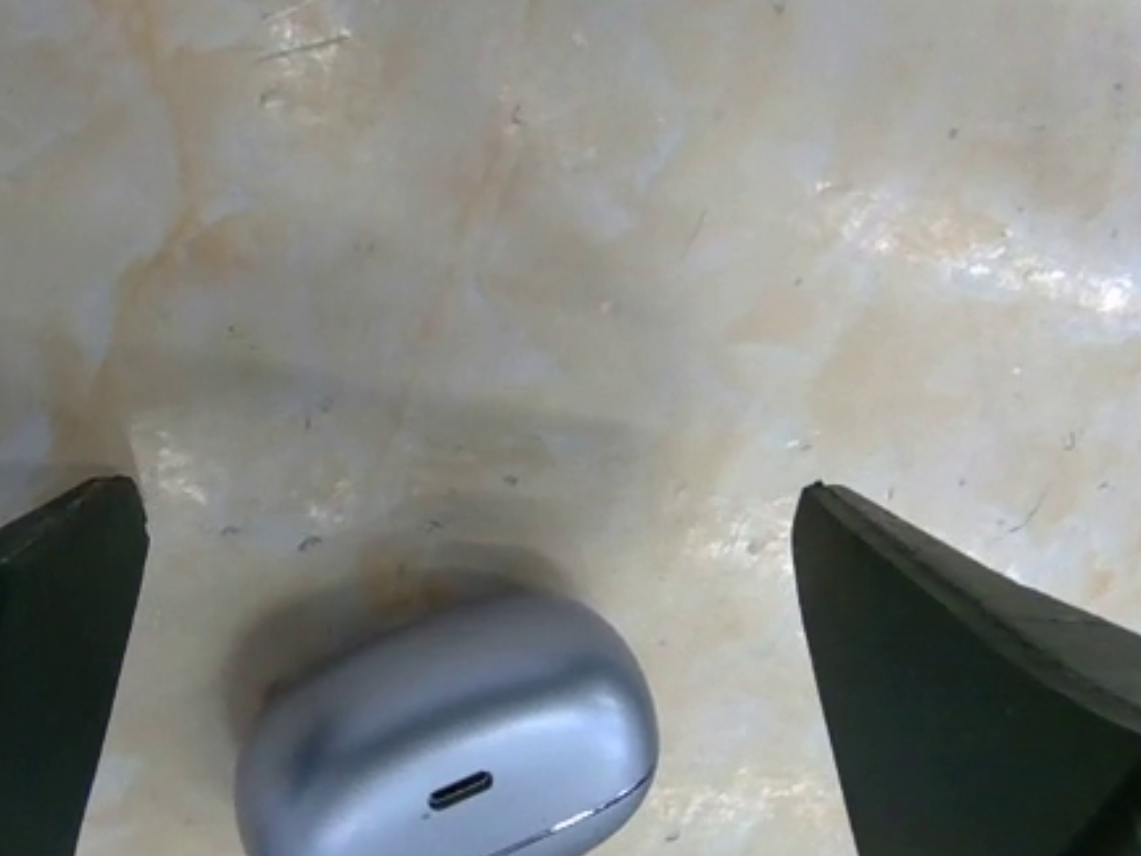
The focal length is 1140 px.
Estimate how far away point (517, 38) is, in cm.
14.0
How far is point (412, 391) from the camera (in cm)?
15.8
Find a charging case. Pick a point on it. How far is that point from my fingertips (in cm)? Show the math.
Where the fingertips would meet: pixel (458, 517), depth: about 14.9 cm
Charging case: pixel (451, 762), depth: about 15.4 cm
Forward = object depth - fingertip depth = 15.4 - 14.9 = 0.5 cm
Right of the fingertips: about -0.1 cm
Down from the fingertips: about 3.4 cm
Straight-line distance = sqrt(forward^2 + right^2 + down^2) = sqrt(0.5^2 + (-0.1)^2 + 3.4^2) = 3.4 cm
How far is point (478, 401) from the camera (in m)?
0.161
